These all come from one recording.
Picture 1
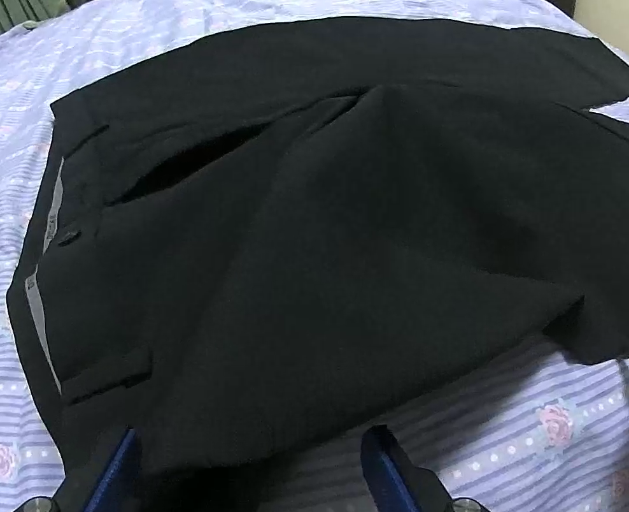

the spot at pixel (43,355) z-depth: 16.6 cm
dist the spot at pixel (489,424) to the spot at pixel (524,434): 1.9 cm
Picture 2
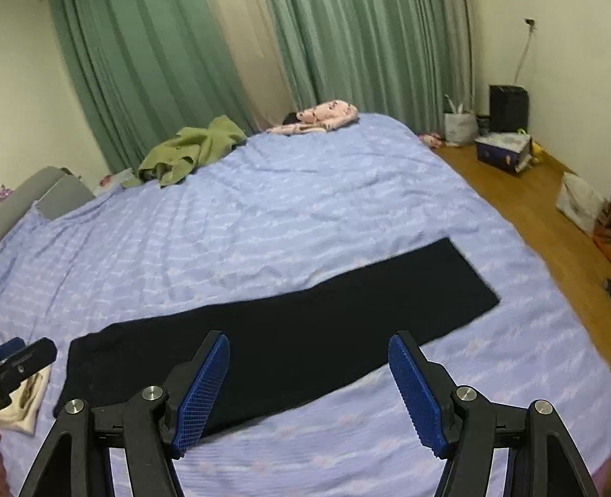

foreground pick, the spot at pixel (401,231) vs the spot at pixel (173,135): the spot at pixel (401,231)
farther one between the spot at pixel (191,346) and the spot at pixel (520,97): the spot at pixel (520,97)
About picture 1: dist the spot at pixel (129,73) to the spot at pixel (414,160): 32.0 cm
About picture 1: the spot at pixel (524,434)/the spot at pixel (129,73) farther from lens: the spot at pixel (129,73)
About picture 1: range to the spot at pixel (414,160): 19.4 cm
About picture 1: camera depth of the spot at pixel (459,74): 32.1 cm
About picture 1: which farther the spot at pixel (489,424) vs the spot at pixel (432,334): the spot at pixel (489,424)
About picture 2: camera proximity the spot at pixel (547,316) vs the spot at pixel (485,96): the spot at pixel (547,316)
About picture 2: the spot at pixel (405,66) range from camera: 186.3 cm
